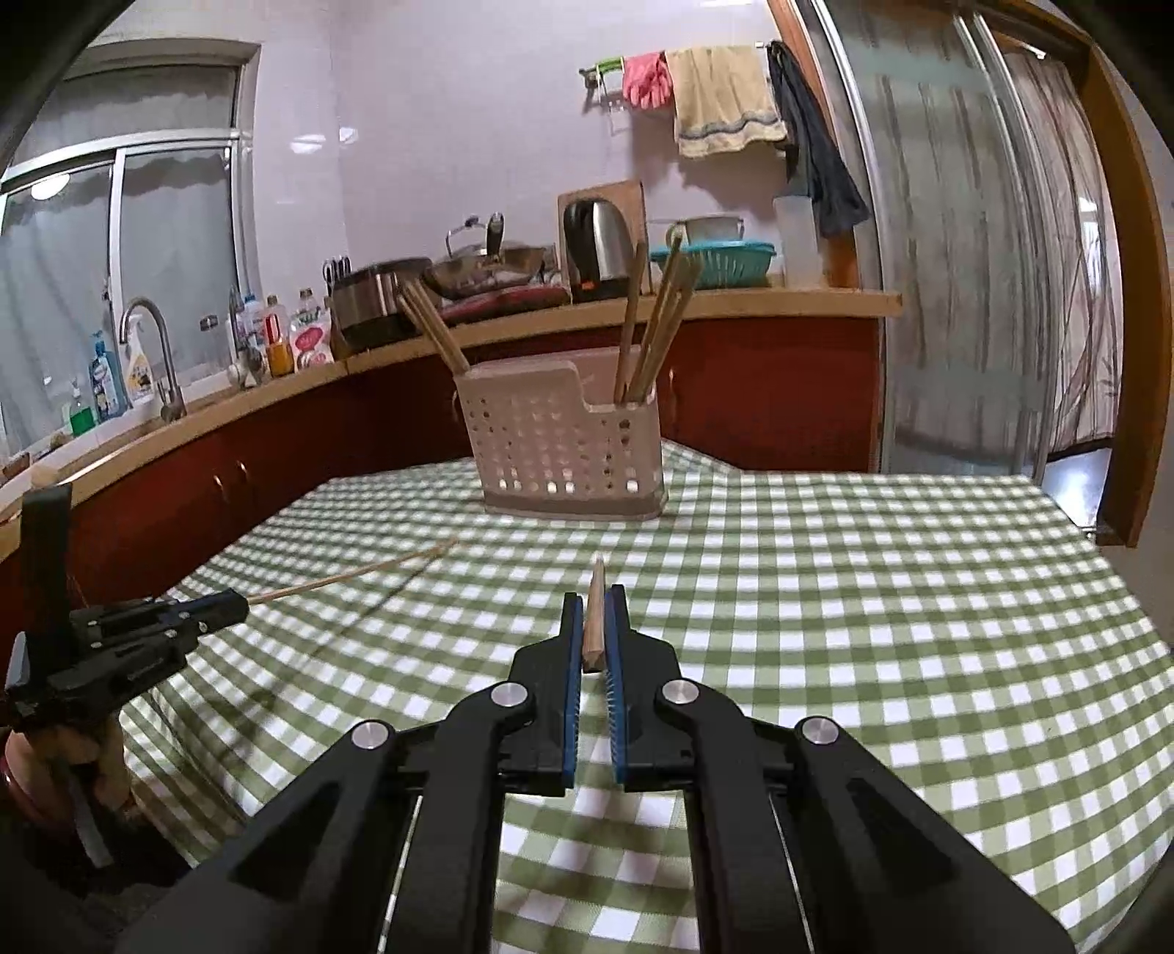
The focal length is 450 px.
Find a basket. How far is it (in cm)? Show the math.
Location: (552, 442)
Edge pixels: (553, 354), (567, 517)
Apparent size = √((567 - 553)² + (517 - 354)²) = 164 px
True size ≈ 14.9 cm
Depth = focal length × true size / apparent size = 450 × 14.9 / 164 = 40.9 cm
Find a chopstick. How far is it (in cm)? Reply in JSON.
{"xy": [434, 551], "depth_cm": 40.1}
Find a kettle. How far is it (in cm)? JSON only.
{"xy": [596, 236], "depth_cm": 78.4}
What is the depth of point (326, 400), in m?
0.90
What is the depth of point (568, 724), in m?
0.07
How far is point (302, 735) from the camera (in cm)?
20.5
